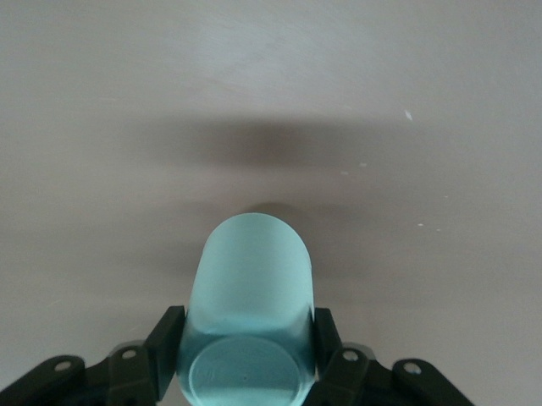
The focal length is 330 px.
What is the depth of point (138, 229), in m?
0.239
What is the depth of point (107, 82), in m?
0.205
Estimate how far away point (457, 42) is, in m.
0.194
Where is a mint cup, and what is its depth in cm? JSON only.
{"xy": [246, 351], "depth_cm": 12.4}
